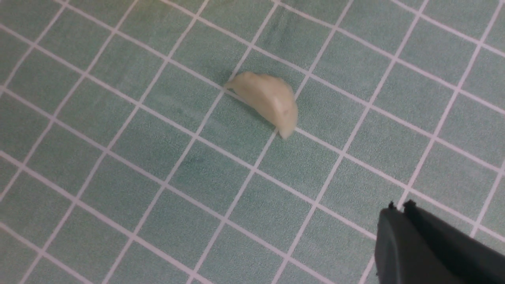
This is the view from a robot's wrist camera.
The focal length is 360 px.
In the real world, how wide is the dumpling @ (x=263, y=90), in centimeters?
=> The breadth of the dumpling @ (x=263, y=90) is about 2.7 centimeters.
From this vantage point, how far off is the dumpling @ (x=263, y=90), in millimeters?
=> The distance from the camera to the dumpling @ (x=263, y=90) is 231 millimeters.
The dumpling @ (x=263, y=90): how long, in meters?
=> The true length of the dumpling @ (x=263, y=90), not its pixel size, is 0.050 meters.
